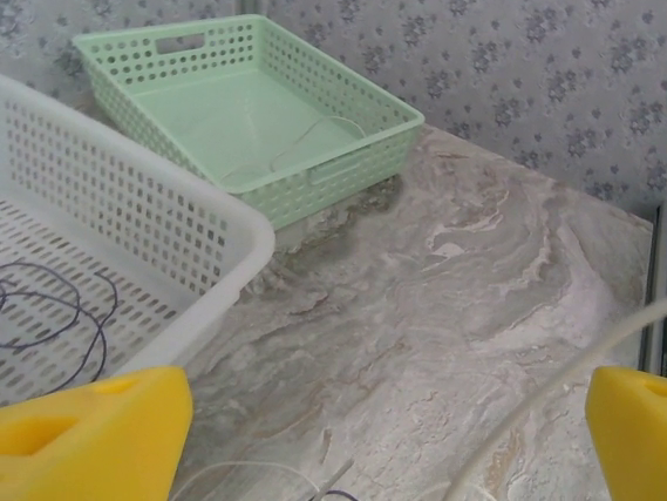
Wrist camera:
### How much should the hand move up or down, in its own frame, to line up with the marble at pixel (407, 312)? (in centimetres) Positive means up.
-18.2

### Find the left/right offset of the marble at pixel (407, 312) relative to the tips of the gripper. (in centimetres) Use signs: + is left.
-1.9

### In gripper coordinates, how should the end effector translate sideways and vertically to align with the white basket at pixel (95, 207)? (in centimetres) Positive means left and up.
[+24.7, -8.5]

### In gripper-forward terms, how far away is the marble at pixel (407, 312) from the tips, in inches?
10.6

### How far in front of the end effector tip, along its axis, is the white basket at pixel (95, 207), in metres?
0.283

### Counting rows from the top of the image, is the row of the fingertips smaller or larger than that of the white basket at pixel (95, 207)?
larger

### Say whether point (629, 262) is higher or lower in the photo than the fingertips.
higher

